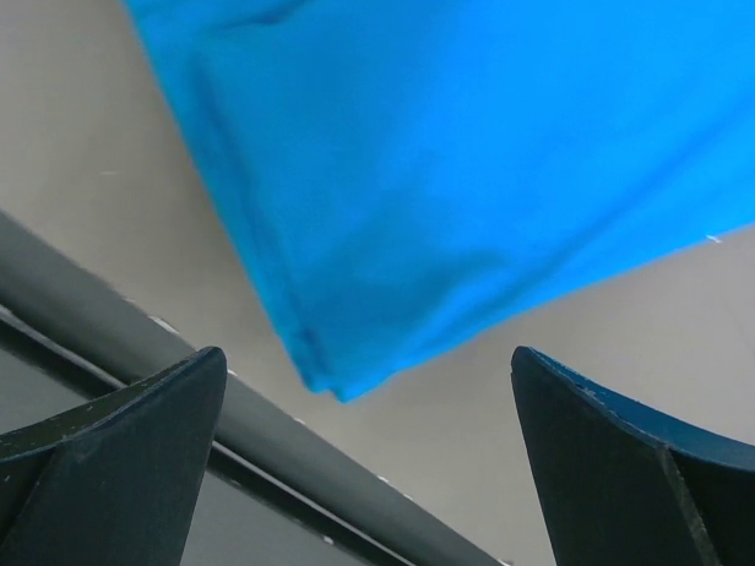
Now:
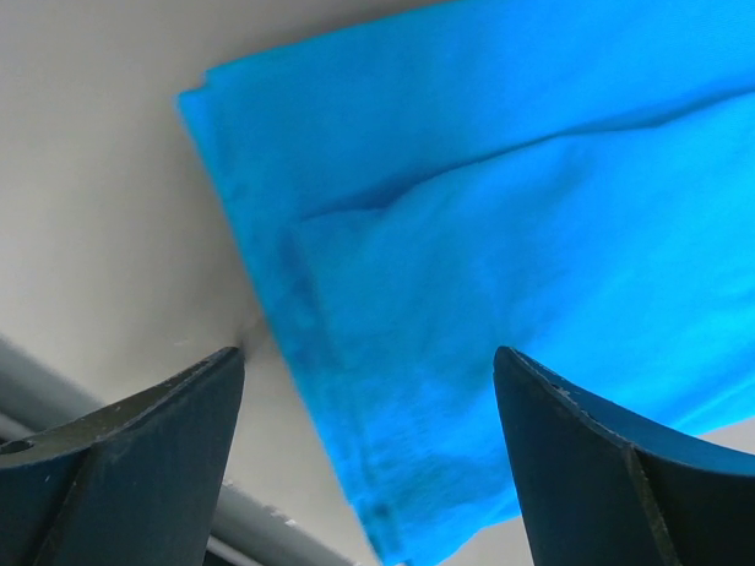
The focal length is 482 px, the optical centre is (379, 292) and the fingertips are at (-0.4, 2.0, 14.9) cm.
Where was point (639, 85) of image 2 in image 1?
out of view
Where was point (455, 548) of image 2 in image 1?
[383, 379]
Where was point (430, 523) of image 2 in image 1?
[356, 352]
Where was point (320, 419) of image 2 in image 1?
[244, 249]
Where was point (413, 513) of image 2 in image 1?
[339, 341]
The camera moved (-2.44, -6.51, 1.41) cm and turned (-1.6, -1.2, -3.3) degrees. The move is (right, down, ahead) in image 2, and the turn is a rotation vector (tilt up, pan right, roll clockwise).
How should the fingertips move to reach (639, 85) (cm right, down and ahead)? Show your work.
Same point in image 1: out of view, so can't triangulate
Estimated depth ≈ 13.5 cm
Right of the camera ≈ 7.4 cm
Down from the camera ≈ -5.9 cm
From the fingertips = (right, down, depth) - fingertips = (7.4, -5.9, 13.5) - (-0.4, 2.0, 14.9) = (7.8, -7.9, -1.4) cm
Between the fingers? no
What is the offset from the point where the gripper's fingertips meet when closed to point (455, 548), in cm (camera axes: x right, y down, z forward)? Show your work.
Same point in image 1: (383, 379)
Lens distortion: small
With the camera's turn undone = (383, 379) rotated by (1.6, 1.2, 3.3) degrees = (388, 366)
Shift in y = 366 - 548 = -182 px
Pixels from centre = 366 - 292 = 74 px
Depth = (focal length * move down - pixels from centre * move ahead) / shift = (482 * (-6.51) - 74 * 1.41) / (-182) = (-3137.82 - 104.34) / (-182) = -3242.16 / (-182) = 17.8 cm
Right of the camera = (x - centre x) * depth / focal length = (455 - 379) * 17.8 / 482 = 2.8 cm
Down from the camera = (y - centre y) * depth / focal length = (548 - 292) * 17.8 / 482 = 9.5 cm
From the fingertips = (right, down, depth) - fingertips = (2.8, 9.5, 17.8) - (-0.4, 2.0, 14.9) = (3.2, 7.5, 2.9) cm
Between the fingers? no
